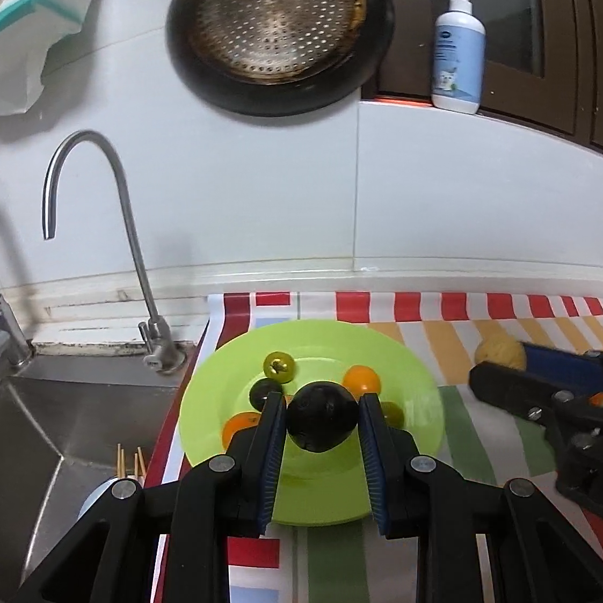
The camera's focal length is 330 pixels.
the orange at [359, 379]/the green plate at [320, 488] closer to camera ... the green plate
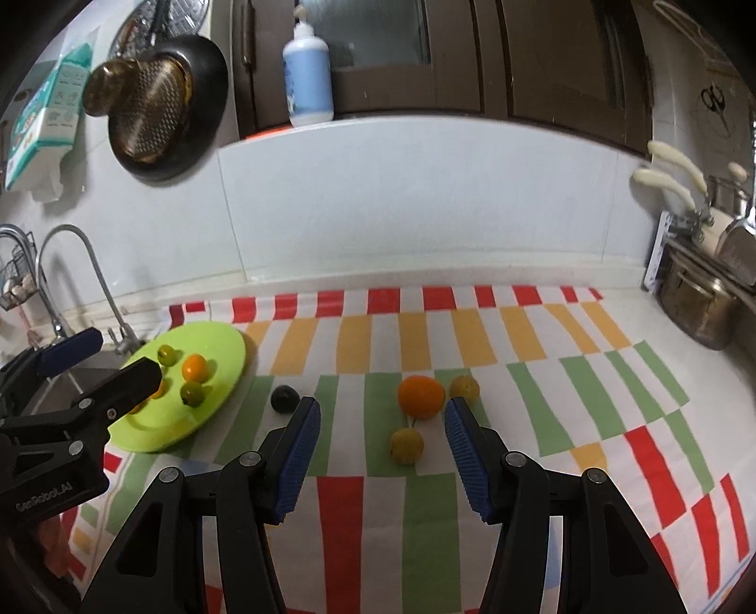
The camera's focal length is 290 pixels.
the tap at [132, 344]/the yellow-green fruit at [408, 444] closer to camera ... the yellow-green fruit
